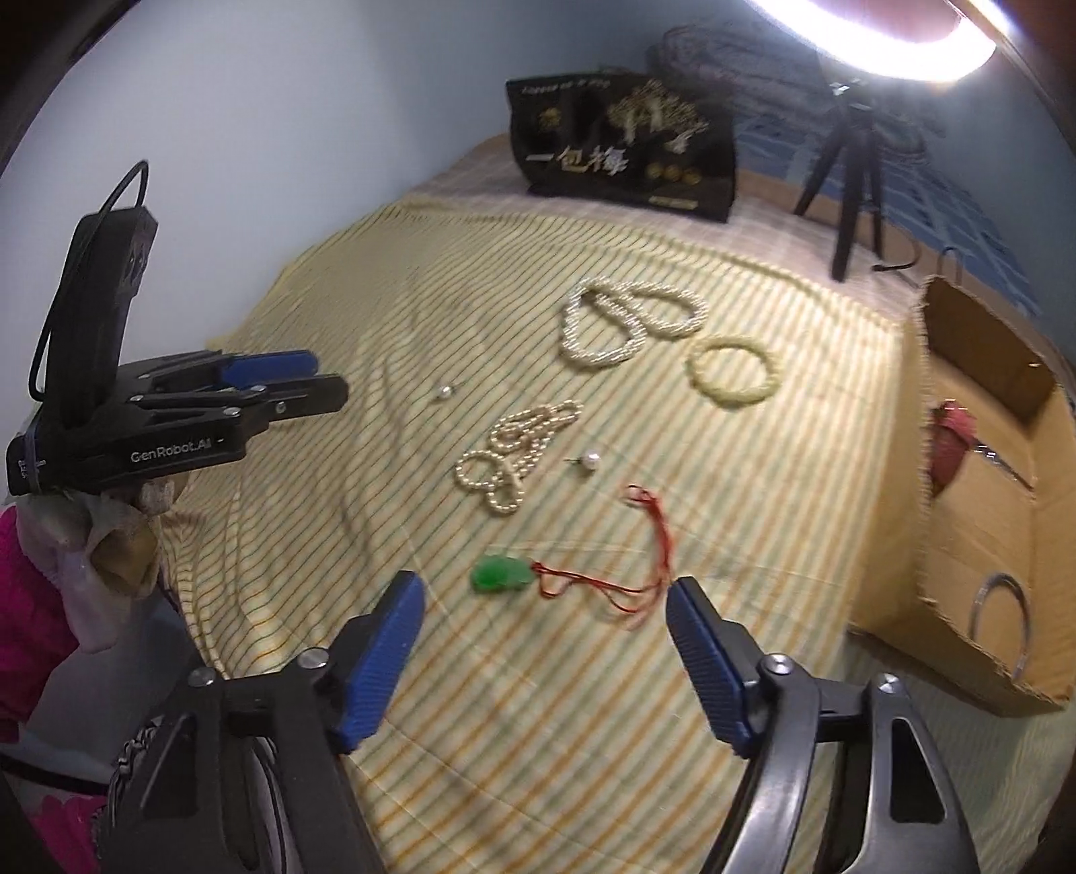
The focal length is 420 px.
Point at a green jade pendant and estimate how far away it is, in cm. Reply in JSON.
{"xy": [500, 573], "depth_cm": 19.2}
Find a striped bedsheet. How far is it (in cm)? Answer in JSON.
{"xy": [539, 706], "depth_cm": 16.0}
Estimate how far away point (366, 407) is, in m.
0.265
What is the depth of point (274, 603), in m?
0.204
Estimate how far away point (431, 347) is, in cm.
28.3
